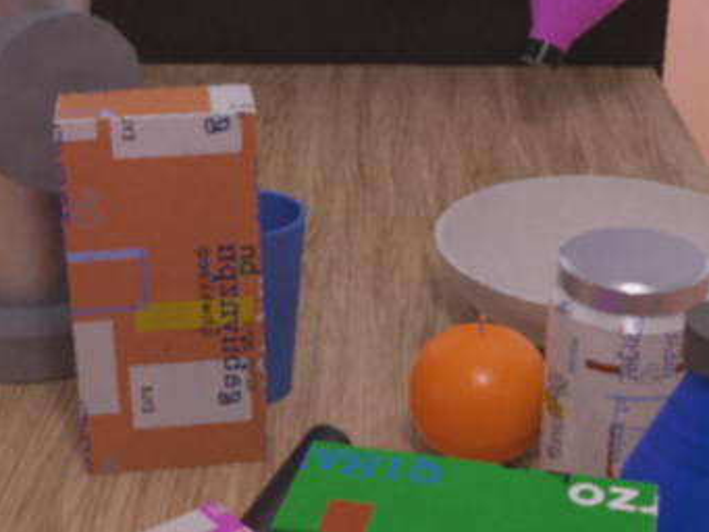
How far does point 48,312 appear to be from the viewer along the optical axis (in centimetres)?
76.2

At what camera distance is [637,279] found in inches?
23.10

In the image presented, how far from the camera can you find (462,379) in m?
0.652

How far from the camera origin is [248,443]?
2.242ft

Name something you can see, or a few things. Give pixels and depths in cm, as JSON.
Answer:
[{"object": "jar", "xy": [614, 341], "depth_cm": 58.9}, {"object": "box", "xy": [165, 275], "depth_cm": 63.9}]

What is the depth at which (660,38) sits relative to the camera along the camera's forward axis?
4.232 feet
